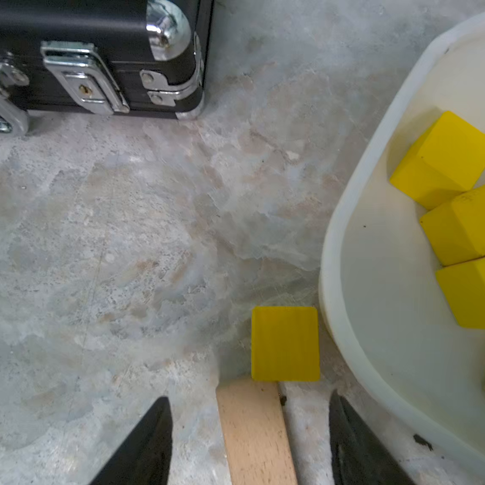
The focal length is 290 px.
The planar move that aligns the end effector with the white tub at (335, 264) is 3 centimeters to the right and 4 centimeters up.
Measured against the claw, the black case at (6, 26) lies left.
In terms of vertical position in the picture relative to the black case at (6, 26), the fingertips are further down.
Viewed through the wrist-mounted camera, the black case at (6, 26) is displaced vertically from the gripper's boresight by 11 centimeters up.
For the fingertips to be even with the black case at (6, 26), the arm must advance 9 centimeters.
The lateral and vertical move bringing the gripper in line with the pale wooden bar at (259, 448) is 1 centimeter to the right and 5 centimeters down.
